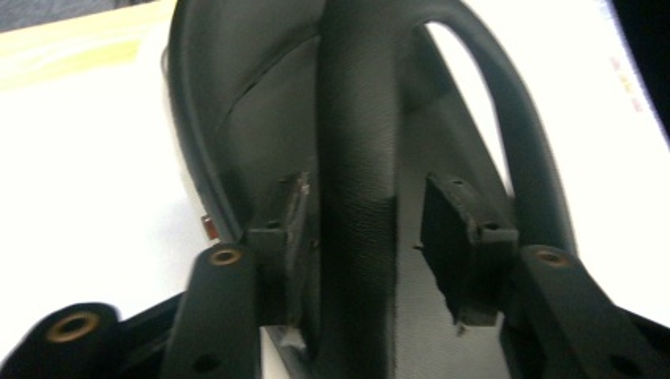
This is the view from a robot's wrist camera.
> How far away does the spot at pixel (82, 207) sit from the point where this was shot? No need to be exact.
282 millimetres
> the spot at pixel (506, 277) vs the spot at pixel (95, 300), which is further away
the spot at pixel (95, 300)
> depth of the spot at pixel (626, 81)
No need to be exact.
430 millimetres
> What's the depth to the spot at pixel (654, 231)? No need to be exact.
397 millimetres
> Please report the distance between the lens and the spot at pixel (277, 272). No need to be exact.
74 millimetres
